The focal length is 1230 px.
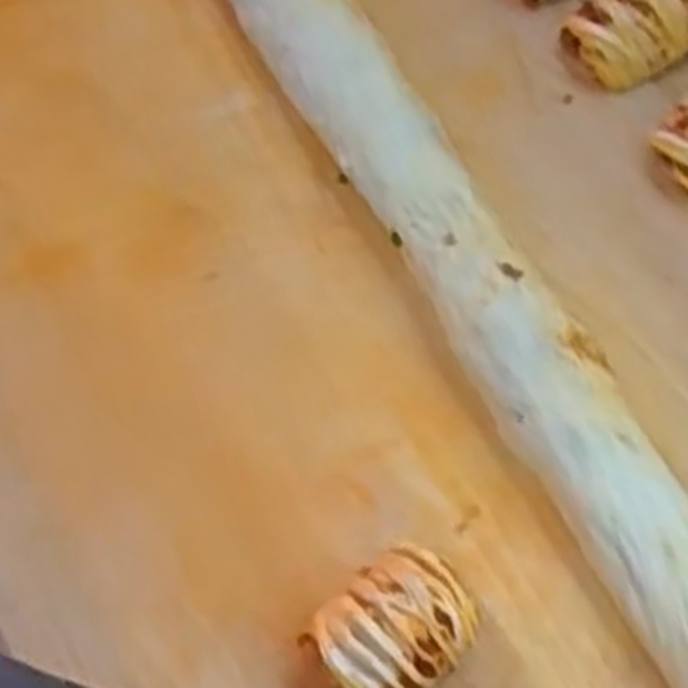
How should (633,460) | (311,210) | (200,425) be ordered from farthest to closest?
(311,210) → (200,425) → (633,460)

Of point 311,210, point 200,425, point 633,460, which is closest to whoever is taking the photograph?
point 633,460

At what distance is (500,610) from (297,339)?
0.572ft

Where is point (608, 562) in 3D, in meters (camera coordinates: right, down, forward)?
(0.121, 0.100, 0.556)

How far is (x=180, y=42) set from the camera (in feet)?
2.362

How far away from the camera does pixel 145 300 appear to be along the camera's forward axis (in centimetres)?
66.0

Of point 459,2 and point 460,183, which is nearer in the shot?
point 460,183

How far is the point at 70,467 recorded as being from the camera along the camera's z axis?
61.6 centimetres

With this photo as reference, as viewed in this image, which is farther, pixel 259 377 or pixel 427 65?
pixel 427 65

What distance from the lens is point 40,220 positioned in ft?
2.259

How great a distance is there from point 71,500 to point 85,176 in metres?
0.191

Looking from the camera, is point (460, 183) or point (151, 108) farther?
point (151, 108)

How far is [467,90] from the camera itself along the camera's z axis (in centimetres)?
70.5

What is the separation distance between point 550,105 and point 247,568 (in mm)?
311

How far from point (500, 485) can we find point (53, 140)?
319mm

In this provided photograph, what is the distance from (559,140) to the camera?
2.260 ft

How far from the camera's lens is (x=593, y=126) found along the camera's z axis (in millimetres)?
687

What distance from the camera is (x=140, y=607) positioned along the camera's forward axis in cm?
58.5

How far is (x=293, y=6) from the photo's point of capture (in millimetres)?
686

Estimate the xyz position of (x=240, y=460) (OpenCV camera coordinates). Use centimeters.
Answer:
(-5.0, 5.7, 60.7)

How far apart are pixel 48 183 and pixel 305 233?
0.148m

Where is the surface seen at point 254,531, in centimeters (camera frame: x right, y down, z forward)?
(-4.2, 9.0, 59.4)

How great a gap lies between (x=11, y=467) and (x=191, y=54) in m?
0.258
